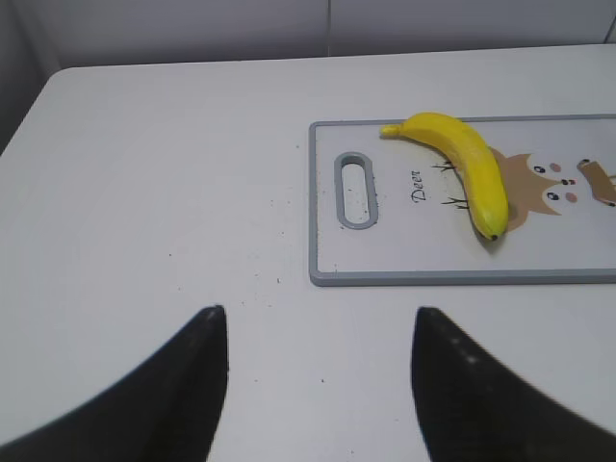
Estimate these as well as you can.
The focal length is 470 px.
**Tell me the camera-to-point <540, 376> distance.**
355mm

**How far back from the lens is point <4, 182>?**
515mm

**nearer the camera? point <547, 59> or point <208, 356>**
Point <208, 356>

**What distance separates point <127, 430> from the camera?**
68mm

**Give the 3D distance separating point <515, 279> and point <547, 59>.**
399mm

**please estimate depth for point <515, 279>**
409mm

